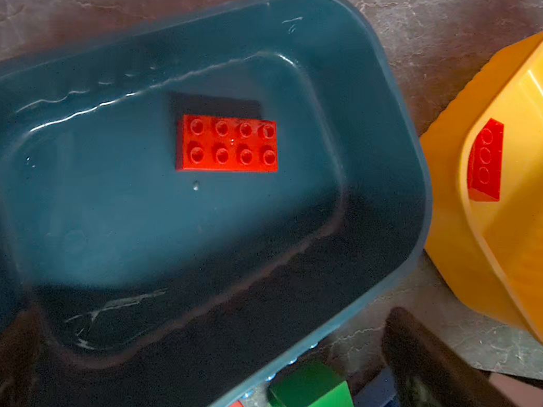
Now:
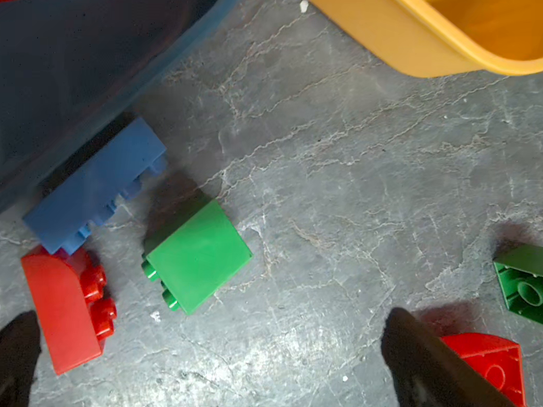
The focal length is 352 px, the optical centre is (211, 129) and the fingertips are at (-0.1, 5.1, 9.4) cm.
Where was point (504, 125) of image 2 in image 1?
[517, 359]
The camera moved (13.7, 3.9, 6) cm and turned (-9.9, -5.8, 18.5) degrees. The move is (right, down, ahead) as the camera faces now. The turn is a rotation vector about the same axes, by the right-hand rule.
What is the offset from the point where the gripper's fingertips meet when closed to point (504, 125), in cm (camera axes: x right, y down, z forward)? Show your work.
Same point in image 1: (517, 359)
Lens distortion: small
With the camera's turn undone = (517, 359) rotated by (9.9, 5.8, -18.5) degrees = (611, 187)
Parallax in x = 611 - 504 = 107 px
Pixels from centre = 611 - 211 = 400 px
Depth = (focal length * move right - pixels from centre * move ahead) / parallax = (352 * 13.7 - 400 * 6) / 107 = (4822.4 - 2400) / 107 = 2422.4 / 107 = 22.6 cm
Right of the camera = (x - centre x) * depth / focal length = (504 - 211) * 22.6 / 352 = 18.8 cm
Down from the camera = (y - centre y) * depth / focal length = (125 - 129) * 22.6 / 352 = -0.3 cm
Offset = (right, down, depth) - fingertips = (18.8, -0.3, 22.6) - (-0.1, 5.1, 9.4) = (18.9, -5.4, 13.2) cm
If I closed now, would that point be between the fingertips? no
